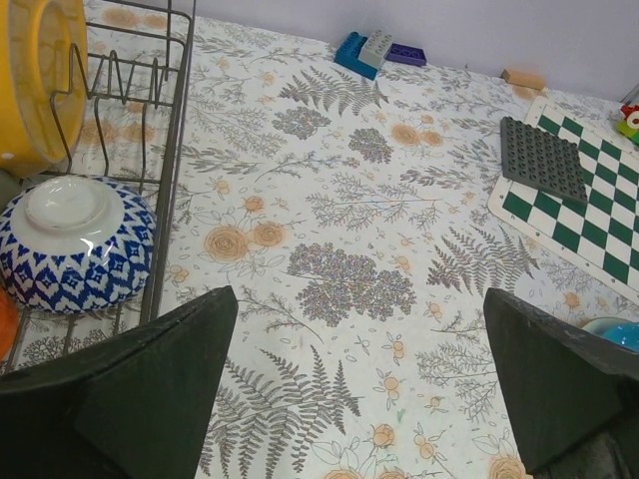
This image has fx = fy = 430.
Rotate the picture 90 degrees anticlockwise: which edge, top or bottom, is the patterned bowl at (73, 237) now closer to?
Bottom
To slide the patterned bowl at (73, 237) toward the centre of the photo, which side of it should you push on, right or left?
Left
